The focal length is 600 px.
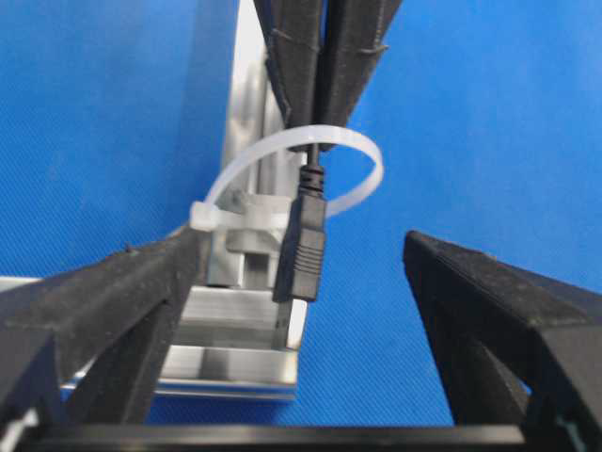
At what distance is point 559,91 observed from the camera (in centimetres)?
25.4

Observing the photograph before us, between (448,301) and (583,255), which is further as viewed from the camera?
(583,255)

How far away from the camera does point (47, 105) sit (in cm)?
24.1

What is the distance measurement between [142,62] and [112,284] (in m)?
0.174

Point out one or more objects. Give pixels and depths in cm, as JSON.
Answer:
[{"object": "plug", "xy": [303, 247], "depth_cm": 13.8}]

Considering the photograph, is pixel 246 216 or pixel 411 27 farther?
pixel 411 27

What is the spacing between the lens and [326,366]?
19.9 centimetres

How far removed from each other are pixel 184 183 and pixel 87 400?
12.6 centimetres

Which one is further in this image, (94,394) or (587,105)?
(587,105)

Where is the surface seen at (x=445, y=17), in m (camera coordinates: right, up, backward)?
(0.070, 0.092, -0.269)

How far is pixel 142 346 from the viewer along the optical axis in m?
0.124

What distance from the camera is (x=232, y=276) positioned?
18.2 cm

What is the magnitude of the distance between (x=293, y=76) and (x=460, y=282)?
0.247 ft

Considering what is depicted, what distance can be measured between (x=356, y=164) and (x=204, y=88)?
0.233 feet

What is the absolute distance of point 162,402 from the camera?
19.2 cm

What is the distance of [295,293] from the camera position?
135 millimetres

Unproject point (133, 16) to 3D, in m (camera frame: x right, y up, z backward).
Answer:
(-0.069, 0.091, -0.263)

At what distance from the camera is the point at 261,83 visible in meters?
0.221
